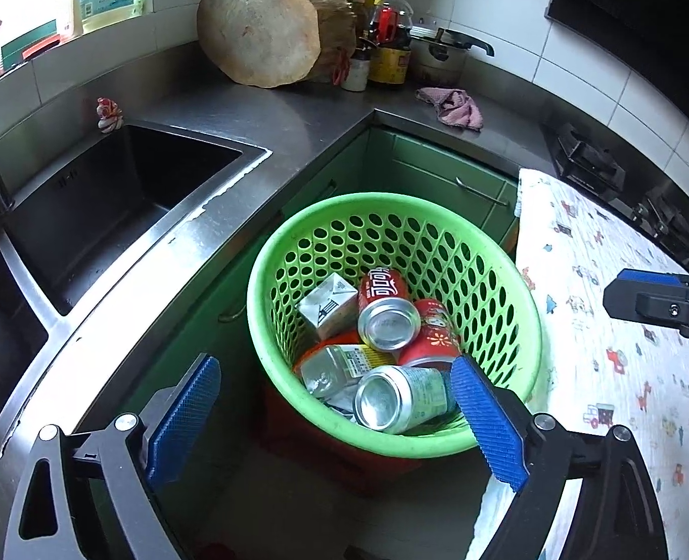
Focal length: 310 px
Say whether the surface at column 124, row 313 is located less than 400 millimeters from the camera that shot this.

yes

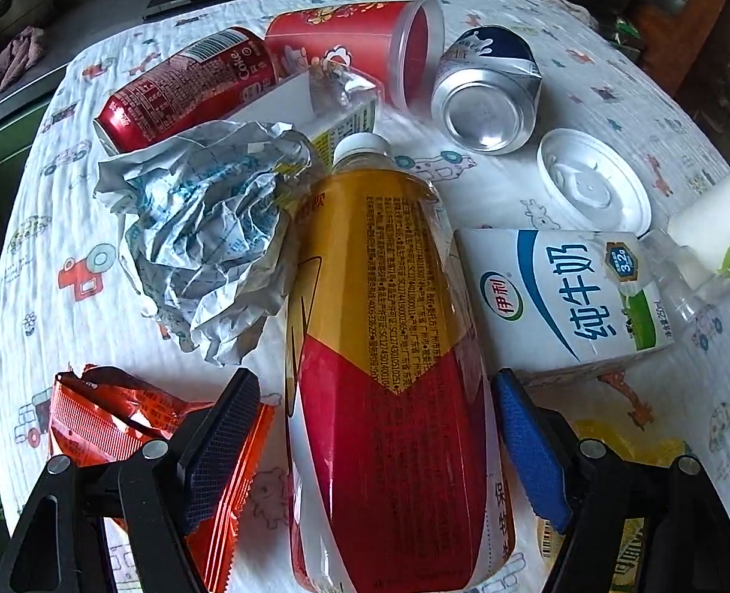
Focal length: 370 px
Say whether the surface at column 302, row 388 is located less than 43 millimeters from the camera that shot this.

no

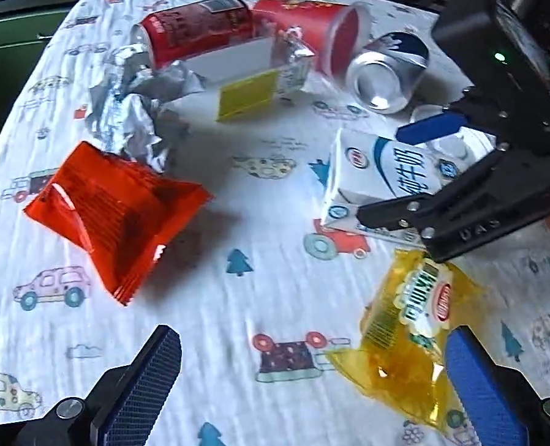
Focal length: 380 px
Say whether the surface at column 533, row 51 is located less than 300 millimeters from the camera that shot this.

yes

